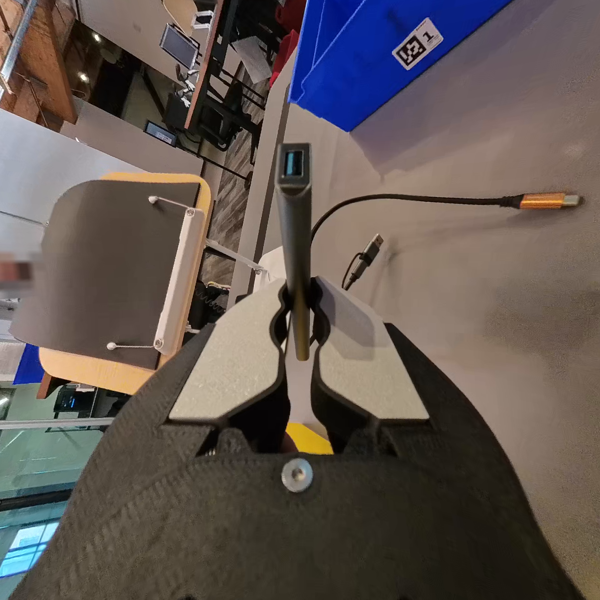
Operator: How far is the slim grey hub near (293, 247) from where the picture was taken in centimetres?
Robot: 8.5 cm, roughly.
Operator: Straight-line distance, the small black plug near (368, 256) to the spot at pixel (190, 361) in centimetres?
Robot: I'd say 22.5 cm.
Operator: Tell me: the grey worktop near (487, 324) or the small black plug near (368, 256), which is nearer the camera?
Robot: The grey worktop.
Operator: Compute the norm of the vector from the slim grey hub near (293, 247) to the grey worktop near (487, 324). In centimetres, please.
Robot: 17.6 cm or so.
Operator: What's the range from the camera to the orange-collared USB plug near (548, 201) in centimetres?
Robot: It's 16.4 cm away.
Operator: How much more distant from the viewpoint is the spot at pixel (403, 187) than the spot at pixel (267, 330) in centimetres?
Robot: Roughly 18.8 cm farther from the camera.
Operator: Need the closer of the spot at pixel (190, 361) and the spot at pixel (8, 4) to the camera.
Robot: It looks like the spot at pixel (190, 361) is nearer.
